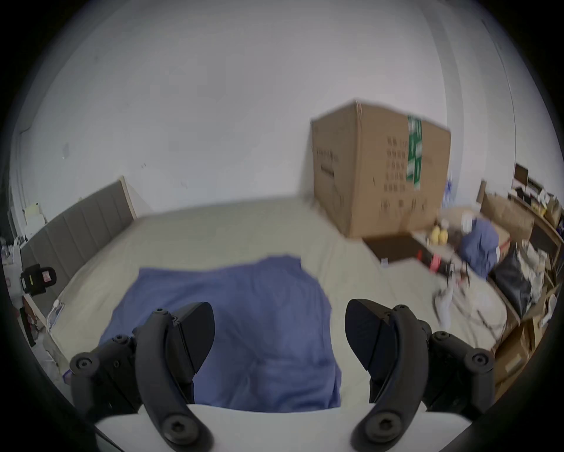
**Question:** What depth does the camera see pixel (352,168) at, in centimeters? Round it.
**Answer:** Approximately 52 cm.

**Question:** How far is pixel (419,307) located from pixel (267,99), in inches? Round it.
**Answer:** roughly 48 in

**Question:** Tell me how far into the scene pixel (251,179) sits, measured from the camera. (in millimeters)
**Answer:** 1082 mm.

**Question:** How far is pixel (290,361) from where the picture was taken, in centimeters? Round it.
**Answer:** Close to 27 cm.

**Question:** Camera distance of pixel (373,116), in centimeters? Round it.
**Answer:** It's roughly 41 cm from the lens.

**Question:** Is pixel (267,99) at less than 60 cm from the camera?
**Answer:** no

